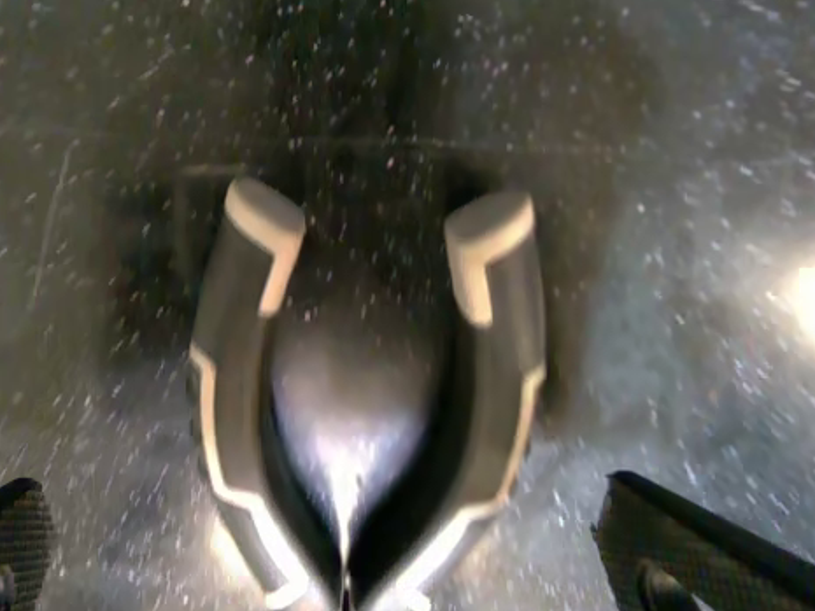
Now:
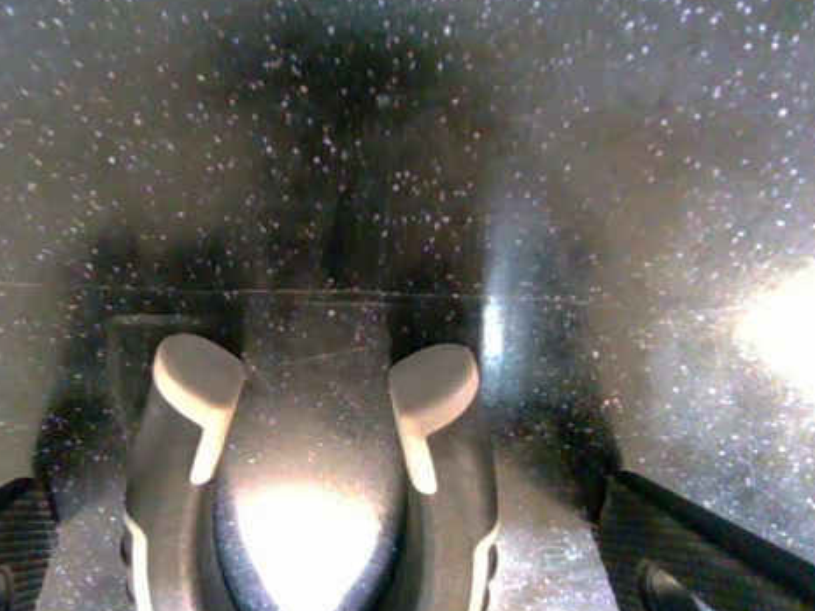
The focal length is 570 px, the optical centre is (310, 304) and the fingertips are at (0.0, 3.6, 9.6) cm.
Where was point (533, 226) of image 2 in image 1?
[588, 74]
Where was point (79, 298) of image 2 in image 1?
[150, 146]
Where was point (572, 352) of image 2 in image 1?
[618, 207]
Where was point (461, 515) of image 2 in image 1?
[513, 347]
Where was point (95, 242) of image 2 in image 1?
[167, 87]
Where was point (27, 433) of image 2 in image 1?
[95, 286]
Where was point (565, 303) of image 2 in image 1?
[615, 156]
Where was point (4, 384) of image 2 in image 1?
[75, 236]
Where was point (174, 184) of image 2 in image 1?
[245, 28]
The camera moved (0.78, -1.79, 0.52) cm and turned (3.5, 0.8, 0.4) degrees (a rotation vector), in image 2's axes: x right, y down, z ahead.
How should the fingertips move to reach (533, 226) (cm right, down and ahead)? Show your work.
Same point in image 1: (588, 74)
Lens distortion: small
Without the rotation = (588, 74) rotated by (-3.5, -0.8, -0.4) degrees = (571, 113)
Parallax in y = 113 - 226 = -113 px
Pixels from centre = 113 - 304 = -191 px
Depth = (focal length × move down - pixels from centre × move ahead) / parallax = (570 × (-1.79) - (-191) × 0.52) / (-113) = (-1020.3 - (-99.32)) / (-113) = -920.98 / (-113) = 8.2 cm
Right of the camera = (x - centre x) × depth / focal length = (533 - 310) × 8.2 / 570 = 3.2 cm
Down from the camera = (y - centre y) × depth / focal length = (226 - 304) × 8.2 / 570 = -1.1 cm
Offset = (right, down, depth) - fingertips = (3.2, -1.1, 8.2) - (0.0, 3.6, 9.6) = (3.2, -4.7, -1.4) cm
If I closed now, would that point be between the fingertips? no
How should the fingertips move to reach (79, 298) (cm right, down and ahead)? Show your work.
Same point in image 1: (150, 146)
Lens distortion: small
Without the rotation = (150, 146) rotated by (-3.5, -0.8, -0.4) degrees = (143, 183)
Parallax in y = 183 - 298 = -115 px
Pixels from centre = 183 - 304 = -121 px
Depth = (focal length × move down - pixels from centre × move ahead) / parallax = (570 × (-1.79) - (-121) × 0.52) / (-115) = (-1020.3 - (-62.92)) / (-115) = -957.38 / (-115) = 8.3 cm
Right of the camera = (x - centre x) × depth / focal length = (79 - 310) × 8.3 / 570 = -3.4 cm
Down from the camera = (y - centre y) × depth / focal length = (298 - 304) × 8.3 / 570 = -0.1 cm
Offset = (right, down, depth) - fingertips = (-3.4, -0.1, 8.3) - (0.0, 3.6, 9.6) = (-3.4, -3.7, -1.3) cm
If I closed now, would that point be between the fingertips? no
